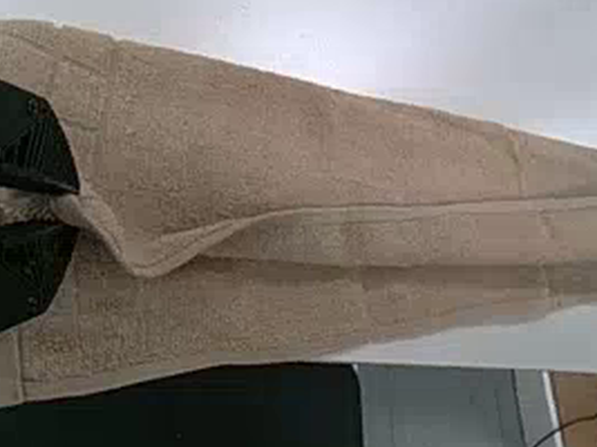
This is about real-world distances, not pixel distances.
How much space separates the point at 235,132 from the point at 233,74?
0.128ft

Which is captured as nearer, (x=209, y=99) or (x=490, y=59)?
(x=209, y=99)

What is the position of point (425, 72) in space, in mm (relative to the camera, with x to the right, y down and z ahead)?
(105, -127, 415)

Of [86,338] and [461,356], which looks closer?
[86,338]

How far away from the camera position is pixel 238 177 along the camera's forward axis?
0.268 metres

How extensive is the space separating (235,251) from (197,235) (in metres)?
0.027

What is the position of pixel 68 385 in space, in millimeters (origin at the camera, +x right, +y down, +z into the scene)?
(-99, 70, 200)

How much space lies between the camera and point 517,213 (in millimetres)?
386

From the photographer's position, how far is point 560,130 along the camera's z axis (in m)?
0.508

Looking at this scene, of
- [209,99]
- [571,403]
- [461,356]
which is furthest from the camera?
[571,403]

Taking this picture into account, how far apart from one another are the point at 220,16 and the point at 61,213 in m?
0.183

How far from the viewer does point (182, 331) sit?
0.785ft

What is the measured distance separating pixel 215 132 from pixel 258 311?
0.102m

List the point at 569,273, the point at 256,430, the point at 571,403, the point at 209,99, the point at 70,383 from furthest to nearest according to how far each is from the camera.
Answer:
1. the point at 571,403
2. the point at 256,430
3. the point at 569,273
4. the point at 209,99
5. the point at 70,383

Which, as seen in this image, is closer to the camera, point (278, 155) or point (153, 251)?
point (153, 251)

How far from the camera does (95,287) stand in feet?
0.714

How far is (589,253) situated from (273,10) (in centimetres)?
31.8

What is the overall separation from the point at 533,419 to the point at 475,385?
213 millimetres

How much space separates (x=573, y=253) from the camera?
16.17 inches

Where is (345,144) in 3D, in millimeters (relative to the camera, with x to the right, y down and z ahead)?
(30, -53, 323)

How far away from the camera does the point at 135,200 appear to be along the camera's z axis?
0.778ft

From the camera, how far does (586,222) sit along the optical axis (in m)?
0.428

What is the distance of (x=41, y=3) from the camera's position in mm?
244
